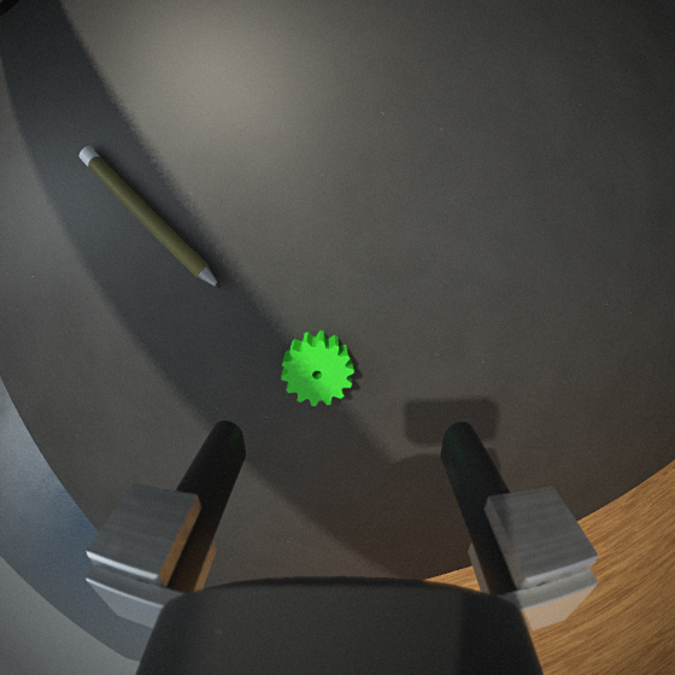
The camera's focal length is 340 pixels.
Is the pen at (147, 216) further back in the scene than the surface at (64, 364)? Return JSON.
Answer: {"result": false}
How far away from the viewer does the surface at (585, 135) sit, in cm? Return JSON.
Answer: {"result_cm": 16.0}
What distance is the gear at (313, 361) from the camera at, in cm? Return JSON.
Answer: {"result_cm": 18.8}
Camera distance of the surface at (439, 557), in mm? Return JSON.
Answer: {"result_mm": 285}
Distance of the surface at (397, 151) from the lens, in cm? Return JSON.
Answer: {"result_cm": 16.7}
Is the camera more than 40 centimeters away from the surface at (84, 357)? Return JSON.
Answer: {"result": false}
